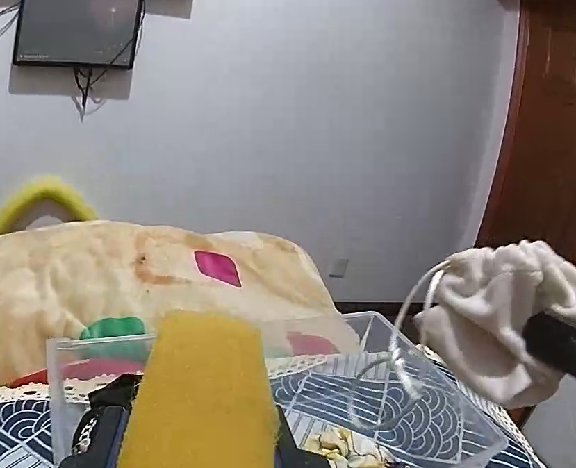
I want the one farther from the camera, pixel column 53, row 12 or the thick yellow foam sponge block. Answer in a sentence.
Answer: Looking at pixel column 53, row 12 and the thick yellow foam sponge block, the one further back is pixel column 53, row 12.
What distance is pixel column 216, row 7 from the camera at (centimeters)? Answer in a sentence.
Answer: Pixel column 216, row 7 sits 138.5 cm from the camera.
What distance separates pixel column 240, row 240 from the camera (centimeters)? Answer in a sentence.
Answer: Pixel column 240, row 240 sits 92.1 cm from the camera.
